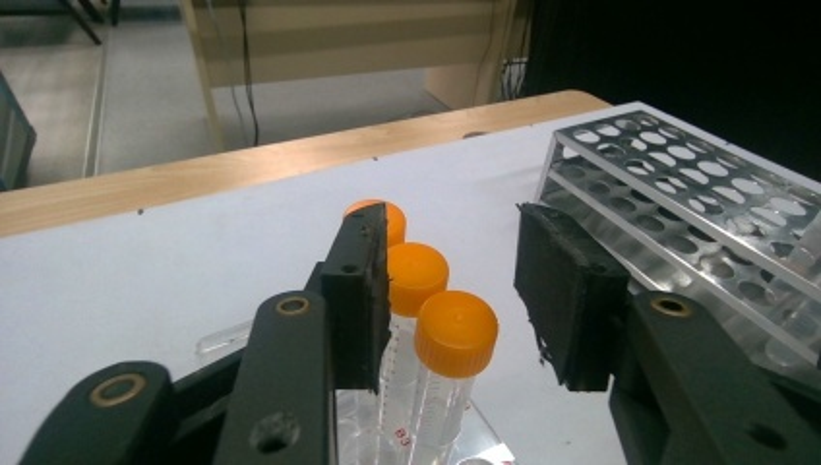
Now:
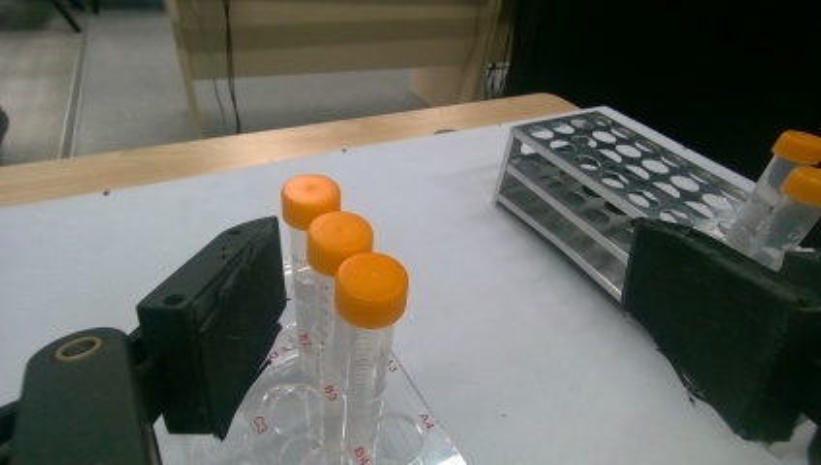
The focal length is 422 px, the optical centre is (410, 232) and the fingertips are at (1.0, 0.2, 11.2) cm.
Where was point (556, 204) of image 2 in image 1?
[604, 210]
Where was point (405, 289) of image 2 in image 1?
[494, 334]
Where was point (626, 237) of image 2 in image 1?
[685, 245]
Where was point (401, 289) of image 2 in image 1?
[491, 335]
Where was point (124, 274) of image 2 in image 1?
[164, 296]
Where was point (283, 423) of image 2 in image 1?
out of view
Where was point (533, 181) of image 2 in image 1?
[578, 186]
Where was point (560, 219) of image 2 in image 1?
[602, 223]
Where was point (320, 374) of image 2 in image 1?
[386, 414]
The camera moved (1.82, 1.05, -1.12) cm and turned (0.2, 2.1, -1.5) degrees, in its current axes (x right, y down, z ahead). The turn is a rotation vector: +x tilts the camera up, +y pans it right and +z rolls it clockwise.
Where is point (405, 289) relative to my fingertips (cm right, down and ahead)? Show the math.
Match in image 1: (494, 334)
Lens distortion: small
Without the rotation = (494, 334) rotated by (-0.2, -2.1, 1.5) degrees = (475, 337)
Shift in x = 475 - 405 = 70 px
Pixels from centre = 475 - 410 = 65 px
Depth = (focal length · move right - pixels from centre · move ahead) / shift = (422 · 1.82 - 65 · (-1.12)) / 70 = (768.04 - (-72.8)) / 70 = 840.84 / 70 = 12.0 cm
Right of the camera = (x - centre x) · depth / focal length = (405 - 410) · 12.0 / 422 = -0.1 cm
Down from the camera = (y - centre y) · depth / focal length = (289 - 232) · 12.0 / 422 = 1.6 cm
From the fingertips = (right, down, depth) - fingertips = (-0.1, 1.6, 12.0) - (1.0, 0.2, 11.2) = (-1.1, 1.4, 0.8) cm
If I closed now, would that point be between the fingertips? maybe
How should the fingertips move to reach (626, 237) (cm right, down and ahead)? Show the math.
Match in image 1: (685, 245)
Lens distortion: small
Without the rotation = (685, 245) rotated by (-0.2, -2.1, 1.5) degrees = (663, 253)
Shift in x = 663 - 626 = 37 px
Pixels from centre = 663 - 410 = 253 px
Depth = (focal length · move right - pixels from centre · move ahead) / shift = (422 · 1.82 - 253 · (-1.12)) / 37 = (768.04 - (-283.36)) / 37 = 1051.4 / 37 = 28.4 cm
Right of the camera = (x - centre x) · depth / focal length = (626 - 410) · 28.4 / 422 = 14.5 cm
Down from the camera = (y - centre y) · depth / focal length = (237 - 232) · 28.4 / 422 = 0.3 cm
From the fingertips = (right, down, depth) - fingertips = (14.5, 0.3, 28.4) - (1.0, 0.2, 11.2) = (13.5, 0.1, 17.2) cm
If I closed now, would that point be between the fingertips? no
